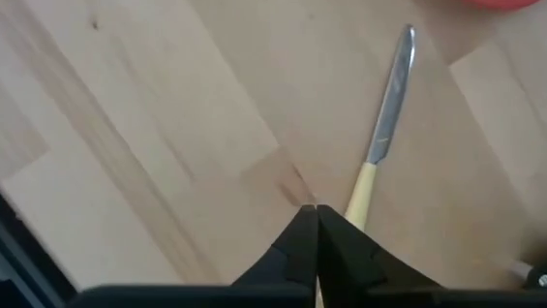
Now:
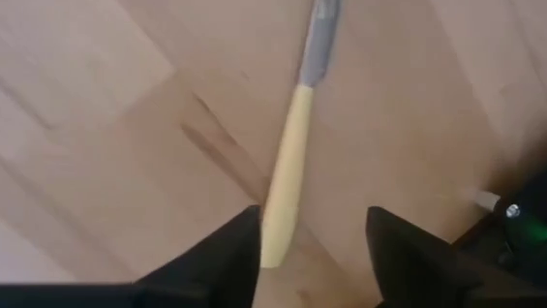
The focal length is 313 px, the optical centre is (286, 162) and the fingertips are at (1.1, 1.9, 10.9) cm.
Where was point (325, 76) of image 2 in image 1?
[386, 156]
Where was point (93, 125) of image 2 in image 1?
[221, 179]
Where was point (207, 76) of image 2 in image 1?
[301, 151]
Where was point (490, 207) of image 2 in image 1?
[523, 275]
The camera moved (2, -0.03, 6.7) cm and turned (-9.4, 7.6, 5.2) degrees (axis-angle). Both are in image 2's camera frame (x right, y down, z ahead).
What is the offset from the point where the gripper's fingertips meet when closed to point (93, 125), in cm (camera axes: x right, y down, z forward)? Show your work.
Match in image 1: (221, 179)
Lens distortion: small
Without the rotation = (221, 179) rotated by (9.4, -7.6, -5.2) degrees = (175, 135)
Disparity in x = 175 - 93 = 82 px
Pixels from centre = 175 - 286 = -111 px
Depth = (focal length * move right - pixels from centre * move ahead) / disparity = (313 * 2 - (-111) * 6.7) / 82 = (626 - (-743.7)) / 82 = 1369.7 / 82 = 16.7 cm
Right of the camera = (x - centre x) * depth / focal length = (93 - 286) * 16.7 / 313 = -10.3 cm
Down from the camera = (y - centre y) * depth / focal length = (125 - 162) * 16.7 / 313 = -2.0 cm
From the fingertips = (right, down, depth) - fingertips = (-10.3, -2.0, 16.7) - (1.1, 1.9, 10.9) = (-11.4, -3.9, 5.8) cm
Is that point where the fingertips would close? no
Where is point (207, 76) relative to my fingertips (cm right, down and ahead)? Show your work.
Match in image 1: (301, 151)
Lens distortion: small
Without the rotation = (301, 151) rotated by (9.4, -7.6, -5.2) degrees = (256, 99)
Disparity in x = 256 - 207 = 49 px
Pixels from centre = 256 - 286 = -30 px
Depth = (focal length * move right - pixels from centre * move ahead) / disparity = (313 * 2 - (-30) * 6.7) / 49 = (626 - (-201)) / 49 = 827 / 49 = 16.9 cm
Right of the camera = (x - centre x) * depth / focal length = (207 - 286) * 16.9 / 313 = -4.3 cm
Down from the camera = (y - centre y) * depth / focal length = (76 - 162) * 16.9 / 313 = -4.6 cm
From the fingertips = (right, down, depth) - fingertips = (-4.3, -4.6, 16.9) - (1.1, 1.9, 10.9) = (-5.4, -6.5, 6.0) cm
Is that point where the fingertips would close? no
